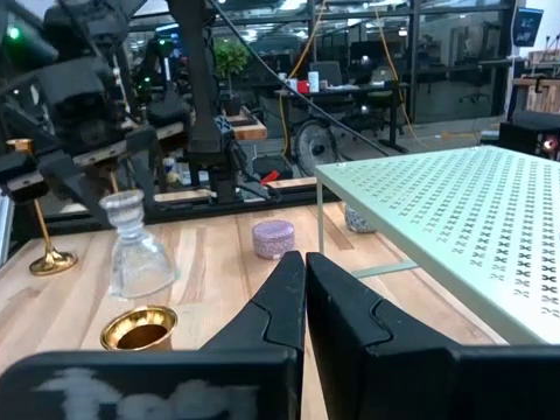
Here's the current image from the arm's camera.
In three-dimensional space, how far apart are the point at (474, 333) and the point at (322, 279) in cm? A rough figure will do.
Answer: 36 cm
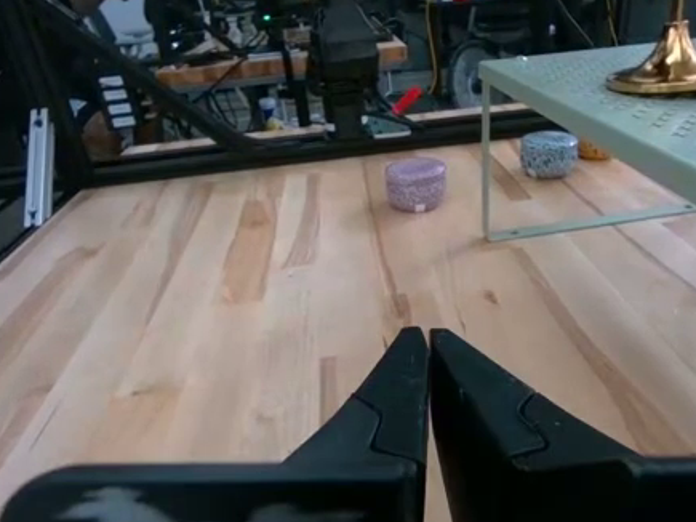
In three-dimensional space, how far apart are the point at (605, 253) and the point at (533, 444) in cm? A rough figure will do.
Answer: 40 cm
